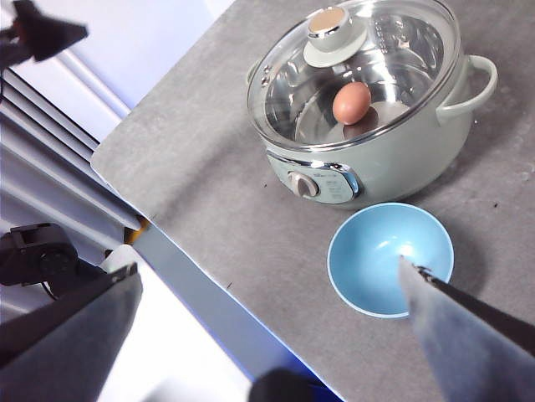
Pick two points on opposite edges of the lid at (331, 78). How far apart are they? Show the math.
True size: about 23.6 cm
Endpoints: (248, 105), (459, 37)
Apparent size = sqrt((459 - 248)^2 + (105 - 37)^2) = 222 px
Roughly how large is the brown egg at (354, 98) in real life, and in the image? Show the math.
True size: about 5.4 cm
Endpoints: (335, 118), (367, 86)
Apparent size = sqrt((367 - 335)^2 + (118 - 86)^2) = 45 px
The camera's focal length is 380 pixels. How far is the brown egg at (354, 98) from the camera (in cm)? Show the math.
Depth = focal length * true size / apparent size = 380 * 5.4 / 45 = 45.6 cm
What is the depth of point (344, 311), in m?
0.41
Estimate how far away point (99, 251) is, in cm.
173.1
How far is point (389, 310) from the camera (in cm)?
36.9
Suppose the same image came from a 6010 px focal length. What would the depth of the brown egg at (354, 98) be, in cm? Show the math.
Depth = focal length * true size / apparent size = 6010 * 5.4 / 45 = 721.2 cm
